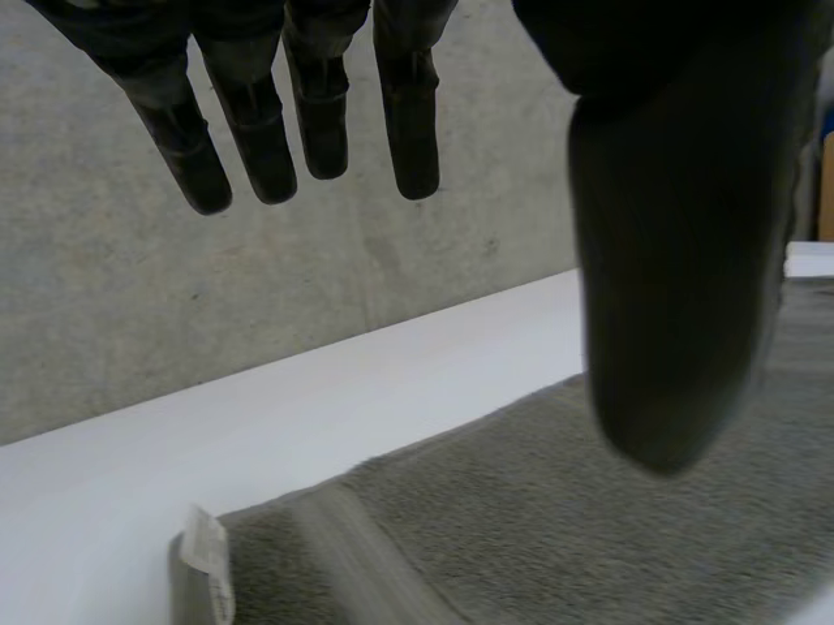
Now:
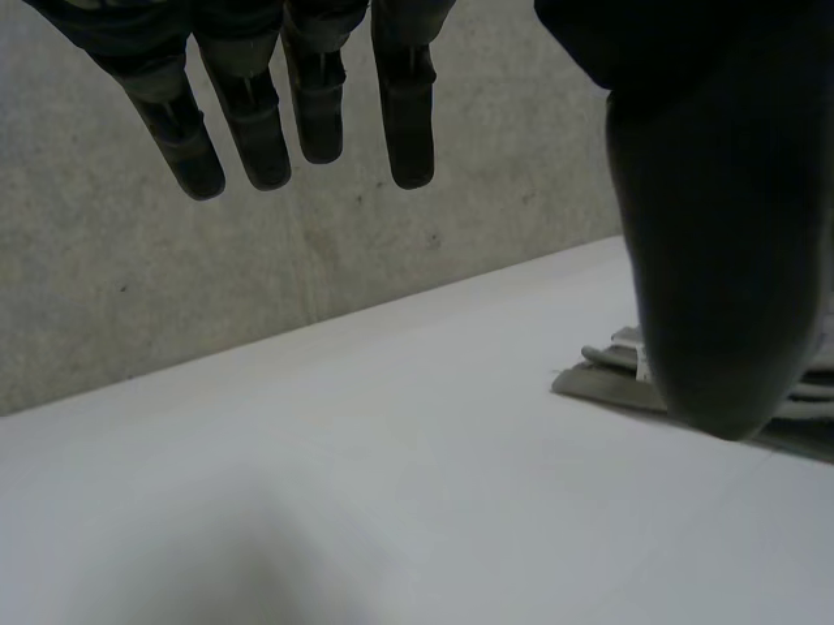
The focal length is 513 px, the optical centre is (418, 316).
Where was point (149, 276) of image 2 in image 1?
[218, 284]
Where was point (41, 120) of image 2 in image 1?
[121, 133]
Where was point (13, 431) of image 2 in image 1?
[97, 436]
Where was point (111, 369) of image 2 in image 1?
[182, 374]
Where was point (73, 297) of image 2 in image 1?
[148, 305]
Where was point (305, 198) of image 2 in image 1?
[367, 205]
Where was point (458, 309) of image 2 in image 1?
[519, 319]
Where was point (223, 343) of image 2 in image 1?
[286, 349]
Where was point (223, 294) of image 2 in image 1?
[287, 301]
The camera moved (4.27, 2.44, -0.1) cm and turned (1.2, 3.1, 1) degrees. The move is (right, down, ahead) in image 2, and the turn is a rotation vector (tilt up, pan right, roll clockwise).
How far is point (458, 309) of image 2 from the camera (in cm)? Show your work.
In image 1: (519, 319)
Lens distortion: small
Without the rotation = (519, 319) rotated by (-1.2, -3.1, -1) degrees = (491, 328)
Shift in x = 491 - 458 = 33 px
Pixels from centre = 491 - 418 = 73 px
Depth = (focal length × move right - pixels from centre × move ahead) / shift = (513 × 4.27 - 73 × (-0.1)) / 33 = (2190.51 - (-7.3)) / 33 = 2197.81 / 33 = 66.6 cm
